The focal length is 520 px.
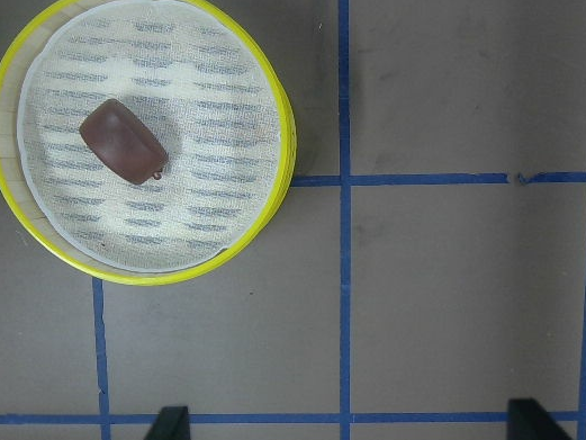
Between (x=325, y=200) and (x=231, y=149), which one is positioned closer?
(x=231, y=149)

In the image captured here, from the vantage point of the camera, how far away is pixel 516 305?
50.3 centimetres

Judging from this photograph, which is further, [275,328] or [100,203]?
[275,328]

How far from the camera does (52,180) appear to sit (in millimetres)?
420

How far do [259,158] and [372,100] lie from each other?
14.3 cm

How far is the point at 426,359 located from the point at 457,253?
0.110 m

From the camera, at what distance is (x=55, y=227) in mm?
418

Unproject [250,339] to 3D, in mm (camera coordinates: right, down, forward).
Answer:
(-42, 119, 520)

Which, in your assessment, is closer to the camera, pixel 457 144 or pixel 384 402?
pixel 457 144

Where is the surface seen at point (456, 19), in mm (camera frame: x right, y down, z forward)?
(150, -185, 474)

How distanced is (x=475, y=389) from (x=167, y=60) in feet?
1.379

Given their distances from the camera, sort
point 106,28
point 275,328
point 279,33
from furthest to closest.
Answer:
1. point 275,328
2. point 279,33
3. point 106,28

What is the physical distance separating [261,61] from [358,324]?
275 millimetres

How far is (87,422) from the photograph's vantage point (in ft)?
1.768

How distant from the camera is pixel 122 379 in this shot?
53.1 cm

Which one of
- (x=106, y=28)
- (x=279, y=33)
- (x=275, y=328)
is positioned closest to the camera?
(x=106, y=28)

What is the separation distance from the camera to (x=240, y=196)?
1.356ft

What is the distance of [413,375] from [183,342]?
0.760 feet

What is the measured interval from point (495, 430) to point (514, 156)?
27.5 cm

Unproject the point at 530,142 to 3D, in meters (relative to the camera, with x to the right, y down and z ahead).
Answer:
(0.224, -0.073, 0.483)

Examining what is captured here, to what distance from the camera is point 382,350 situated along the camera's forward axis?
20.27 inches

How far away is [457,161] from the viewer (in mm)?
489

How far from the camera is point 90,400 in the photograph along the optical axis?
536 millimetres
